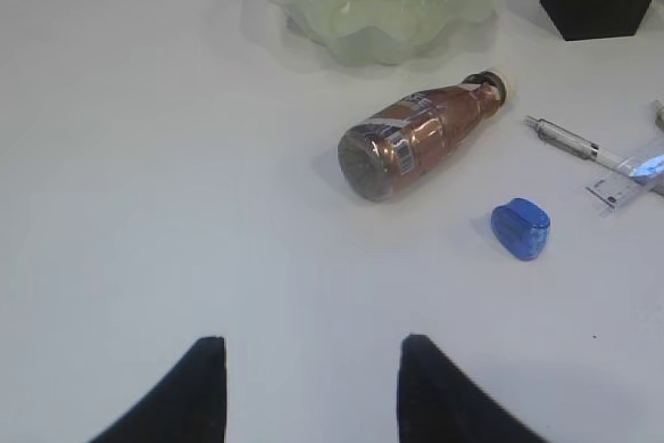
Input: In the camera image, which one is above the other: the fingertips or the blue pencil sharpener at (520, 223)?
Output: the blue pencil sharpener at (520, 223)
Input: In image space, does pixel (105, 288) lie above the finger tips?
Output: yes
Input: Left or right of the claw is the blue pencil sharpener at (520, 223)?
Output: right
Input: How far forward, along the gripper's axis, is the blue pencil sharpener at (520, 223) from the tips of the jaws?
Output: 10 inches
